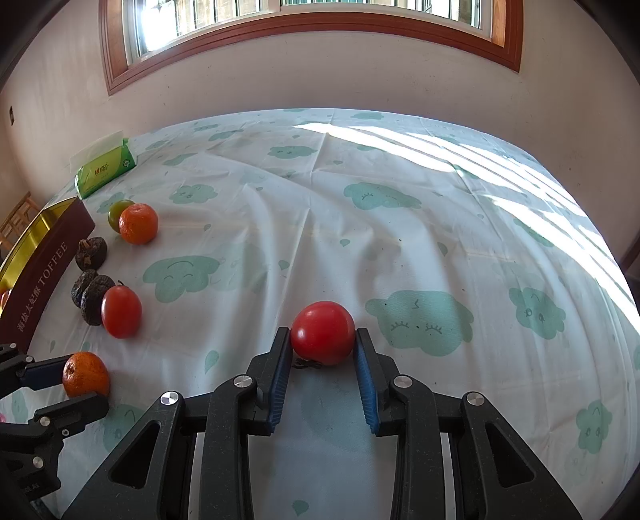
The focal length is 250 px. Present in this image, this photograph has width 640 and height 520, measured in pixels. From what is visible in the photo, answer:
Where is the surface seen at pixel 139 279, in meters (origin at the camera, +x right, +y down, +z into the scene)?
(-0.147, 0.007, 0.160)

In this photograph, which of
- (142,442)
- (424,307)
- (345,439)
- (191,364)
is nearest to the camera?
(142,442)

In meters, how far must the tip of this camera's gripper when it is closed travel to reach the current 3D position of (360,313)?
0.026

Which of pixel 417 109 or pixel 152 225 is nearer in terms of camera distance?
pixel 152 225

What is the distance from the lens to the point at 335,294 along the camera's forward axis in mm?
147

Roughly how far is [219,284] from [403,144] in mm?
312

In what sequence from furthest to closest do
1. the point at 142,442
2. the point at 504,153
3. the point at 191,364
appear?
the point at 504,153
the point at 191,364
the point at 142,442

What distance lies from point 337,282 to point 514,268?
0.151 meters

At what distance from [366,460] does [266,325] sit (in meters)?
0.090

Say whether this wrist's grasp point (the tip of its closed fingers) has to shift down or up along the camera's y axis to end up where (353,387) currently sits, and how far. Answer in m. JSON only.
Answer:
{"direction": "down", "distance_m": 0.021}

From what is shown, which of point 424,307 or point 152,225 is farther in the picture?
point 152,225

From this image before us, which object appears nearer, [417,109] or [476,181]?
[476,181]

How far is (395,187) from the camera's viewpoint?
0.228m

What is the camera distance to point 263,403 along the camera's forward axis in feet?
0.233

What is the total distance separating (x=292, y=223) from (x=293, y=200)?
3.4 cm

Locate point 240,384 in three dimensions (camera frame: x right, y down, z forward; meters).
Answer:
(-0.028, 0.039, 0.076)

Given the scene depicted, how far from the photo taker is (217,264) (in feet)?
0.549

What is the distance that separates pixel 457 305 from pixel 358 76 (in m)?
0.707

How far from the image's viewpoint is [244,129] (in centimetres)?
38.0

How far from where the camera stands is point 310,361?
111 millimetres

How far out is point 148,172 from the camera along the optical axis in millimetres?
301

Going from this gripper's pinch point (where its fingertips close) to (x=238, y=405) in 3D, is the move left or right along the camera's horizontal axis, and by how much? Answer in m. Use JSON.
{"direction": "left", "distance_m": 0.028}

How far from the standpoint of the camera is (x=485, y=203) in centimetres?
21.8

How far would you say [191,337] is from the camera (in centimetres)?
13.0

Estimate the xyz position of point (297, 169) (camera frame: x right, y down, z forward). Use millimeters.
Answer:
(-26, -111, 254)

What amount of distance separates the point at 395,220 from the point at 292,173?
125 millimetres

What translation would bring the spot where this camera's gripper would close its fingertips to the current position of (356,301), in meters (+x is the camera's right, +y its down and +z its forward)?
(0.020, -0.018, 0.015)
